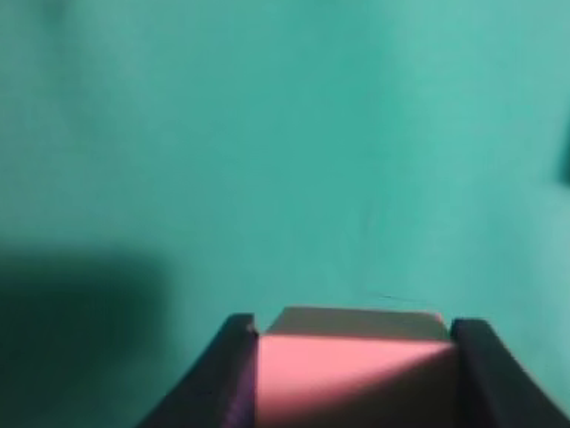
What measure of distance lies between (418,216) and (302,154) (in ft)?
0.139

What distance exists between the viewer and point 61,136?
0.264 m

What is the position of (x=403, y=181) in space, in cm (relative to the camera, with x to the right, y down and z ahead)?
(3.7, -1.0, 22.3)

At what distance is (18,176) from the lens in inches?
10.58

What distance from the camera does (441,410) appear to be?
4.09 inches

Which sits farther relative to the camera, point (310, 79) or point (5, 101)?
point (5, 101)

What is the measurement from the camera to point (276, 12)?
237 mm

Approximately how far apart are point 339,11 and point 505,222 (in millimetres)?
86

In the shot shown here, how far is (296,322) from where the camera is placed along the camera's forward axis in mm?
120

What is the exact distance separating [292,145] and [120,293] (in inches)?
3.03

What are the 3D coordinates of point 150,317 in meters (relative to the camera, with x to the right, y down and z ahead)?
(-0.044, 0.034, 0.250)

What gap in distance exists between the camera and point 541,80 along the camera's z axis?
21.0 centimetres

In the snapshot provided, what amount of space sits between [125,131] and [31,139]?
37mm

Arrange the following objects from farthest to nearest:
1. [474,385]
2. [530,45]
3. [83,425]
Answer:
[83,425] > [530,45] > [474,385]

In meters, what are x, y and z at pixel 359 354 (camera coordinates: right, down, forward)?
(0.011, 0.020, 0.107)

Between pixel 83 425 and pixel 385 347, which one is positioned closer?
pixel 385 347

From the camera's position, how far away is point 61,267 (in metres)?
0.262

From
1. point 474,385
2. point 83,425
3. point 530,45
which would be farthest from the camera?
point 83,425

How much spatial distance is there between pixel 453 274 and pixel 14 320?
0.153m

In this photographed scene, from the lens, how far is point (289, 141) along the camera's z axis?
0.235 meters

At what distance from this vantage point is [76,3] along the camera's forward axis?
10.33 inches

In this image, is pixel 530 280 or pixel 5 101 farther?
pixel 5 101

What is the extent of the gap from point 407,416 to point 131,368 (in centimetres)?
16.2
